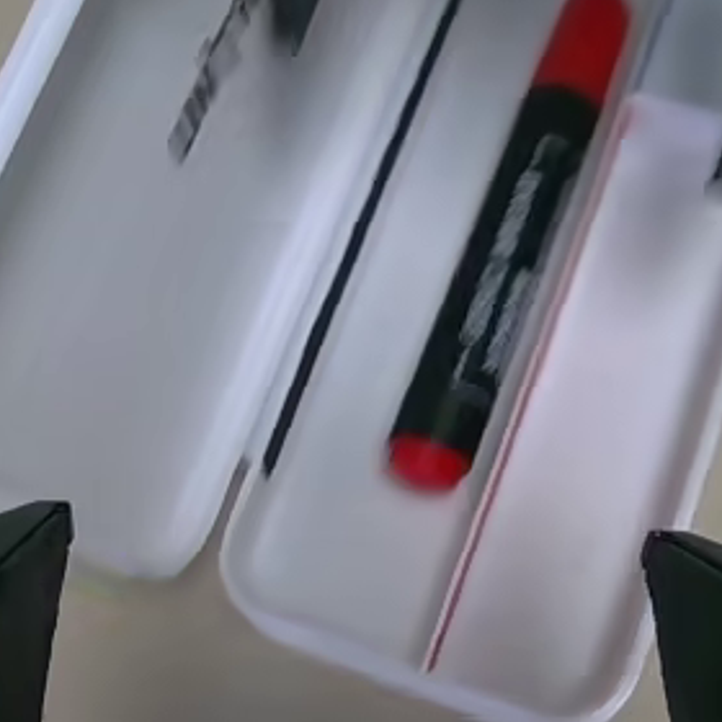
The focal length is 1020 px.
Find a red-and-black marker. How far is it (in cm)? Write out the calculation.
Position in the image: (442, 419)
Edges: (477, 224), (545, 250)
Size in pixels = √((545 - 477)² + (250 - 224)²) = 73 px
Physical size ≈ 1.5 cm
Distance from the camera = focal length × physical size / size in pixels = 1020 × 1.5 / 73 = 21.0 cm
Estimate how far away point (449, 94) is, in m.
0.24
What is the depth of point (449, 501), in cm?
21.3
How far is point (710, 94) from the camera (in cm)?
22.7
